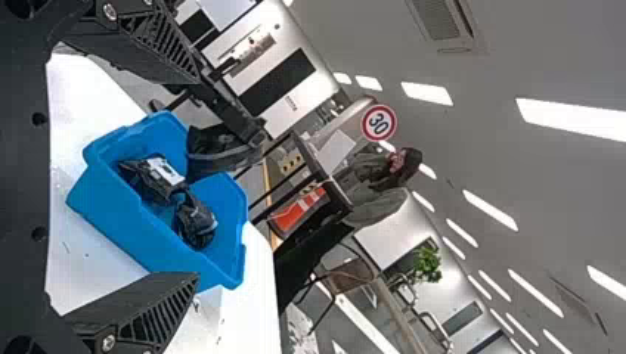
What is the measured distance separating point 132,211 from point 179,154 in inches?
11.85

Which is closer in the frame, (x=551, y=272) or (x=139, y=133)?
(x=139, y=133)

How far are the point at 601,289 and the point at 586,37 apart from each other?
10.611 ft

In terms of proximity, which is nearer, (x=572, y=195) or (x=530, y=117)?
(x=530, y=117)

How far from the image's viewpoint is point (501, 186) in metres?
4.23

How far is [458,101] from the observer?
3.81 metres

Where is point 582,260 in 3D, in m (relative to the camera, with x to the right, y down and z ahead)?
(3.072, 0.983, 3.682)

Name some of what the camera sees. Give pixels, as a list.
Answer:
- black package [222, 155]

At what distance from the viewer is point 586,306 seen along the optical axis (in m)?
4.21

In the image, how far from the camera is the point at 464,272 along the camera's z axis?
290.15 inches

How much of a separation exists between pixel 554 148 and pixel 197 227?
11.283 feet

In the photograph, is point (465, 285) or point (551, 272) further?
point (465, 285)

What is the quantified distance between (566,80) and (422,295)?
20.047 ft

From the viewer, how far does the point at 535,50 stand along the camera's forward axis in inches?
95.01

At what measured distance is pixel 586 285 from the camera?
12.923 feet

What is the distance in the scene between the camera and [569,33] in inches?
82.66

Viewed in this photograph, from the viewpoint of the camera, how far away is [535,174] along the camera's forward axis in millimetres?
3444

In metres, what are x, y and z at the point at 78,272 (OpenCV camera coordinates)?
(-0.233, 0.094, 0.310)
